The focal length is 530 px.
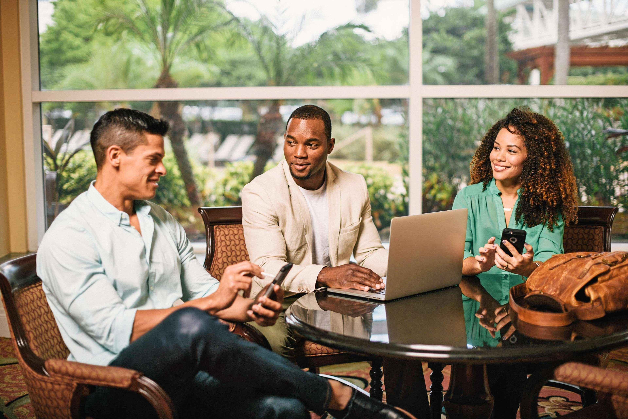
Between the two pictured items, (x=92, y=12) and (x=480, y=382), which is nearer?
(x=480, y=382)

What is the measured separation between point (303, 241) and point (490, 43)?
82.2 inches

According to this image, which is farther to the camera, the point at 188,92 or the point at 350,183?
the point at 188,92

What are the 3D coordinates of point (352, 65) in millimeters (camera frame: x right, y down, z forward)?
(254, -943, 3473)

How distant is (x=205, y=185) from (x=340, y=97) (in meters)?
1.09

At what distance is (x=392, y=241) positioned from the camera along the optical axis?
155cm

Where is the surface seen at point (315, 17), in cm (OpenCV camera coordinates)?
(1, -125, 344)

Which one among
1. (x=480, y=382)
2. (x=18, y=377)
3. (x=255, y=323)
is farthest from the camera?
(x=18, y=377)

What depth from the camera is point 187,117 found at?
3529 mm

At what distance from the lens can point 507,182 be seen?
2.47 m

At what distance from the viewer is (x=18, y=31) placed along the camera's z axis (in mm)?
3410

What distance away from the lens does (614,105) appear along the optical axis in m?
3.41

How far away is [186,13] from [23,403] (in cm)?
241

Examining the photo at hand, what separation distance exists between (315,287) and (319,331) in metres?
0.53

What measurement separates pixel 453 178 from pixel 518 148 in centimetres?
117

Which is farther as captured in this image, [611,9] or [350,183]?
[611,9]

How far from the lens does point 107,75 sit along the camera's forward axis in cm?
348

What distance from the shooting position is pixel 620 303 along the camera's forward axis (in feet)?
5.08

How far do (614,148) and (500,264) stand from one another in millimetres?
2071

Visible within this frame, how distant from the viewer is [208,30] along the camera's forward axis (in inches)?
135

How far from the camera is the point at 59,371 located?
1.32 m

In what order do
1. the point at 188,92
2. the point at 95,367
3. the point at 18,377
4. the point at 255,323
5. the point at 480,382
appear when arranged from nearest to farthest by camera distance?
1. the point at 95,367
2. the point at 480,382
3. the point at 255,323
4. the point at 18,377
5. the point at 188,92

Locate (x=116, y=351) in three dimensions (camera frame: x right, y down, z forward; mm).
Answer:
(-555, 401, 1495)
